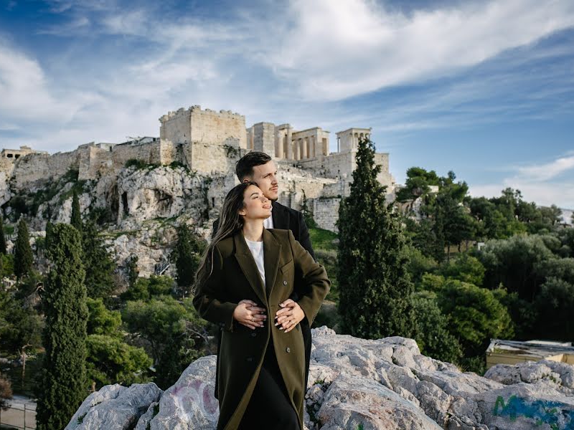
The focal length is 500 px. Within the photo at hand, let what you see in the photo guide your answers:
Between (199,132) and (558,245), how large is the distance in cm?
2509

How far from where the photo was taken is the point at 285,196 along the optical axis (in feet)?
112

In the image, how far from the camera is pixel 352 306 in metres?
12.4

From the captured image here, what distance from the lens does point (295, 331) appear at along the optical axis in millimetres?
3054

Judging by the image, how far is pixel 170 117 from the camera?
39.3 meters

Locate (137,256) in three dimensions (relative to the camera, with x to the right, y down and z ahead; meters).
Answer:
(-9.55, 2.63, 32.04)

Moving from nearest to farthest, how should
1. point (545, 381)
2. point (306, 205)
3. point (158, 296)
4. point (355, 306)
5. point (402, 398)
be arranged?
point (402, 398)
point (545, 381)
point (355, 306)
point (158, 296)
point (306, 205)

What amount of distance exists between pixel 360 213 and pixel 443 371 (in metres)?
7.49

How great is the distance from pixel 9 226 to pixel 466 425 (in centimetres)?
4455

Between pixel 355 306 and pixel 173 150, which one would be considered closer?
pixel 355 306

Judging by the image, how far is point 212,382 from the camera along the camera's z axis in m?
4.29

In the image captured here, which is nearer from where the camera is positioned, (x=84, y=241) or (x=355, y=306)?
(x=355, y=306)

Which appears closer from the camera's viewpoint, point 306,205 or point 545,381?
point 545,381

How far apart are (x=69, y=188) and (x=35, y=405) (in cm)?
2693

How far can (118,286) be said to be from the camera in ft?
104

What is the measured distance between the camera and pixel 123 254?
105 feet

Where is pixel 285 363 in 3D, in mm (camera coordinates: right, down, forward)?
(-7, 866, 2934)

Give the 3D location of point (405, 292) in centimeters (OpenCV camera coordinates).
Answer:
(289, 191, 1240)

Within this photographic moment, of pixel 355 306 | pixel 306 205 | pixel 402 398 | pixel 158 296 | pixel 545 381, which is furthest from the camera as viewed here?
pixel 306 205

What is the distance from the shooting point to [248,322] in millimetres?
2889

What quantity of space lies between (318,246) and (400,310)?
1820 centimetres

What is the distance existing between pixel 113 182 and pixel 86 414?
37623 millimetres

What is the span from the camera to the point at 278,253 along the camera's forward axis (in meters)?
3.07
